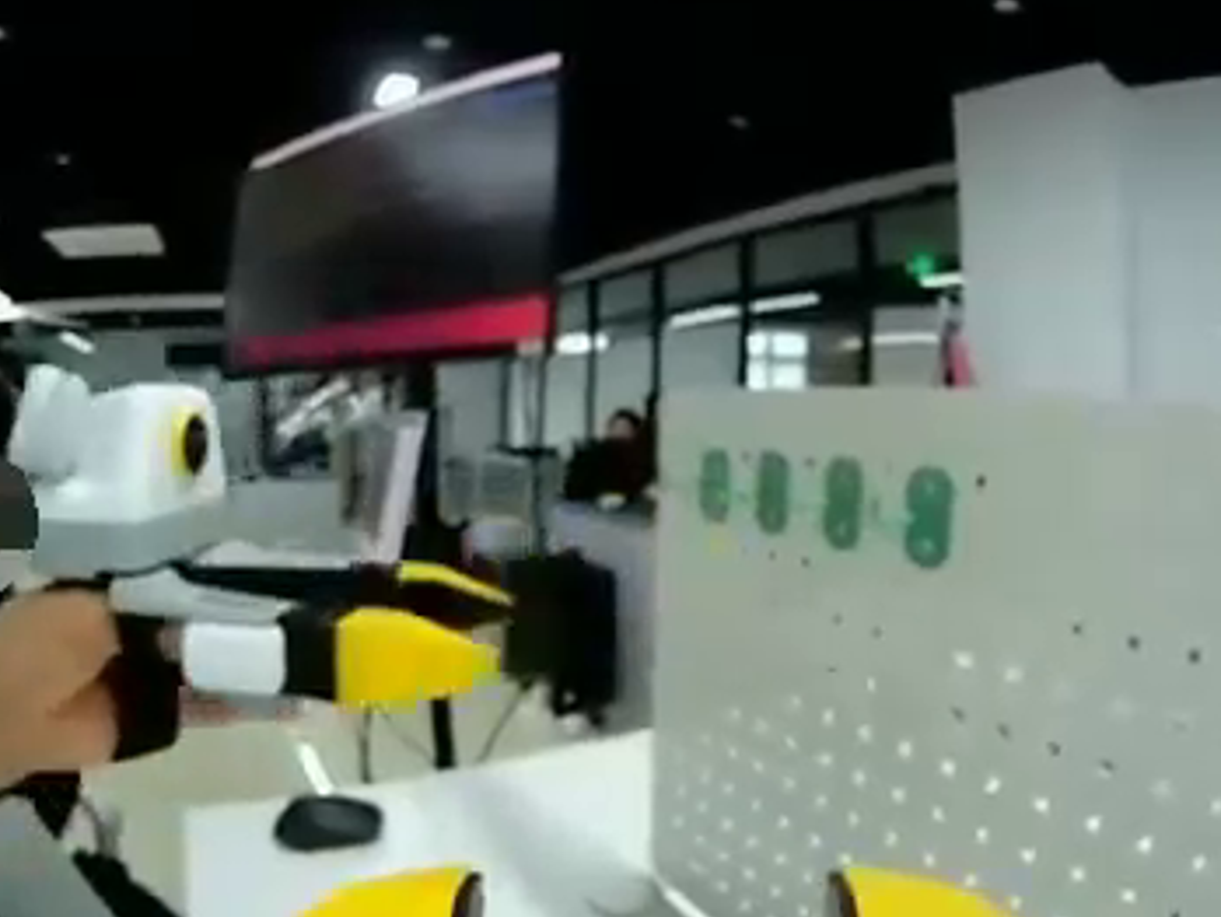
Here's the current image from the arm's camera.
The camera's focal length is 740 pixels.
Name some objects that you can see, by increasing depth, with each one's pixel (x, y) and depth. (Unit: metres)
- black computer mouse: [309, 820], 0.532 m
- large black monitor: [425, 225], 0.774 m

